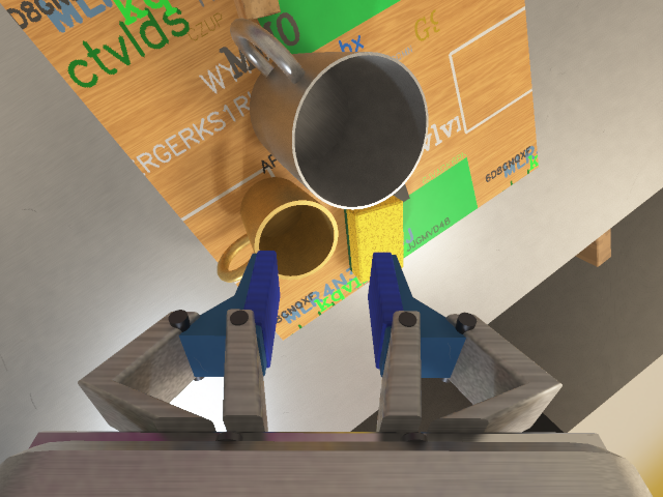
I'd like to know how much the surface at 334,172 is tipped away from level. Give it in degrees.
89
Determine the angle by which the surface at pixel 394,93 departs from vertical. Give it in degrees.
0
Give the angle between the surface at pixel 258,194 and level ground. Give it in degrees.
87
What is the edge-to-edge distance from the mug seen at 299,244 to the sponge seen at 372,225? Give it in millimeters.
41
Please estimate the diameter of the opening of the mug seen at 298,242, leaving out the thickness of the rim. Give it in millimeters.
64
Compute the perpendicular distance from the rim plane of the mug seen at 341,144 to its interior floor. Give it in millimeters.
116
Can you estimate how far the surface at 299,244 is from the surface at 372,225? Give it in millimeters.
79
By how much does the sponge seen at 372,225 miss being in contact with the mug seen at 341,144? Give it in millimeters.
59
